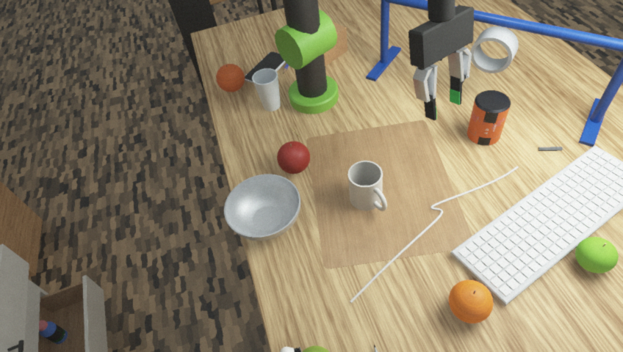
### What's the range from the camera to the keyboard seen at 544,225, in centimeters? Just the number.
82.4

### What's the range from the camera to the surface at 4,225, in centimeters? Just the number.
163.5

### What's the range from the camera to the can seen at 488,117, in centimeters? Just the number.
91.7

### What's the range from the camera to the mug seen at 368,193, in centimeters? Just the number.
86.2

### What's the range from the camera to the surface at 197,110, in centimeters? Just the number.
228.9

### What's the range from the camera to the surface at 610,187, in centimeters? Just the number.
85.9

